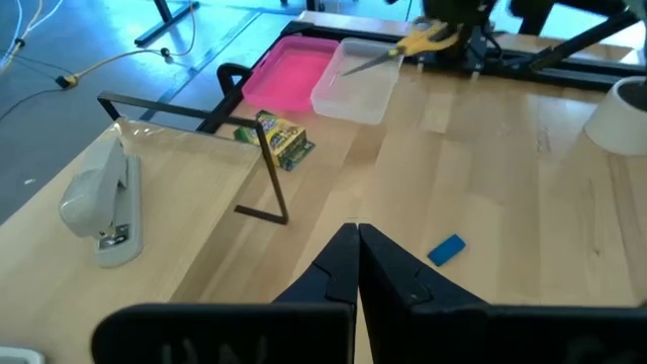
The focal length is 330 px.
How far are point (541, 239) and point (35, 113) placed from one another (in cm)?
277.9

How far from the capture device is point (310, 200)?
0.474 meters

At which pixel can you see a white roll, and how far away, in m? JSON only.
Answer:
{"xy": [622, 116], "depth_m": 0.466}

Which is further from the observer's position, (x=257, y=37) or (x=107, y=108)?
(x=257, y=37)

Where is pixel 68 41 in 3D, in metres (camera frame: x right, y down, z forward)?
(-2.132, -1.184, 2.672)

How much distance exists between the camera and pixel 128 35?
268.1 cm

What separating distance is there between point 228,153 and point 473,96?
47.6cm

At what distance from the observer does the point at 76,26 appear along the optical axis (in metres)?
2.835

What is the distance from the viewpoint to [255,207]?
1.545ft

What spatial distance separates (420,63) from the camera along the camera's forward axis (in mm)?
664

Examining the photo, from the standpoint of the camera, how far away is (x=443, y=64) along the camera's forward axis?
64.5cm

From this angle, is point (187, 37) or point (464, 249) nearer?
point (464, 249)

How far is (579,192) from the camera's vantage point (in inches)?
18.02

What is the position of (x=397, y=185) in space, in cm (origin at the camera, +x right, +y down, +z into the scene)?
(10.5, 0.0, 48.3)

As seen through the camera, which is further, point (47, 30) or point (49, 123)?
point (47, 30)

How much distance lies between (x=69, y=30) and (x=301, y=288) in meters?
3.776

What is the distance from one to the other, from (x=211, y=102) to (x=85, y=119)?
0.792 m

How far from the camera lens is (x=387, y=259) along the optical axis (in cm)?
7.9
